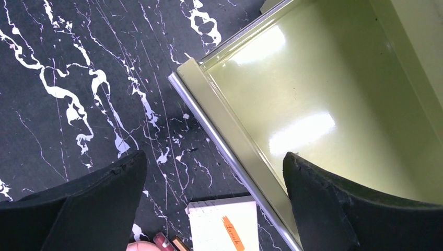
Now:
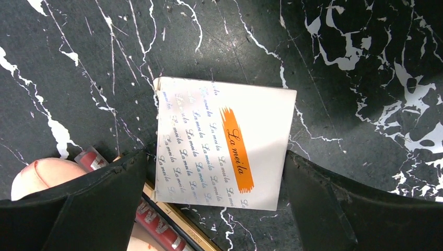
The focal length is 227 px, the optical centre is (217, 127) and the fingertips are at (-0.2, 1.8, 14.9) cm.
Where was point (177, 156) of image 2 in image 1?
[203, 242]
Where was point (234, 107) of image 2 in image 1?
[227, 214]
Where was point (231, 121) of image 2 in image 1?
[227, 221]
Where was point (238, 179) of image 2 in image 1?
[236, 247]
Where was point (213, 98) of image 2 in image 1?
[216, 212]
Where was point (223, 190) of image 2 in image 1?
out of view
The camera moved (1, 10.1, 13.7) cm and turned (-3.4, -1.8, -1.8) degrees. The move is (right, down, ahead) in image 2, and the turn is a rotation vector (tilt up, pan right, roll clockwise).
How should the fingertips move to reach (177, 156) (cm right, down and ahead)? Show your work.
In image 1: (203, 242)
Lens distortion: small
With the camera's turn undone = (203, 242) rotated by (3.4, 1.8, 1.8) degrees = (207, 225)
Parallax in y = 225 - 156 = 69 px
Pixels from centre = 225 - 127 = 98 px
Depth = (focal length * move down - pixels from centre * move ahead) / parallax = (227 * 10.1 - 98 * 13.7) / 69 = (2292.7 - 1342.6) / 69 = 950.1 / 69 = 13.8 cm
Right of the camera = (x - centre x) * depth / focal length = (177 - 217) * 13.8 / 227 = -2.4 cm
Down from the camera = (y - centre y) * depth / focal length = (156 - 127) * 13.8 / 227 = 1.8 cm
From the fingertips = (right, down, depth) - fingertips = (-2.4, 1.8, 13.8) - (-0.2, 1.8, 14.9) = (-2.2, 0.0, -1.1) cm
Would closing now pinch that exact spot? maybe
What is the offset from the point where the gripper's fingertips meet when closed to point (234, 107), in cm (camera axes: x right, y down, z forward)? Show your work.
In image 1: (227, 214)
Lens distortion: small
With the camera's turn undone = (227, 214) rotated by (3.4, 1.8, 1.8) degrees = (231, 199)
Parallax in y = 199 - 107 = 92 px
Pixels from centre = 199 - 127 = 72 px
Depth = (focal length * move down - pixels from centre * move ahead) / parallax = (227 * 10.1 - 72 * 13.7) / 92 = (2292.7 - 986.4) / 92 = 1306.3 / 92 = 14.2 cm
Right of the camera = (x - centre x) * depth / focal length = (234 - 217) * 14.2 / 227 = 1.1 cm
Down from the camera = (y - centre y) * depth / focal length = (107 - 127) * 14.2 / 227 = -1.3 cm
From the fingertips = (right, down, depth) - fingertips = (1.1, -1.3, 14.2) - (-0.2, 1.8, 14.9) = (1.3, -3.1, -0.7) cm
Would closing now pinch that exact spot? no
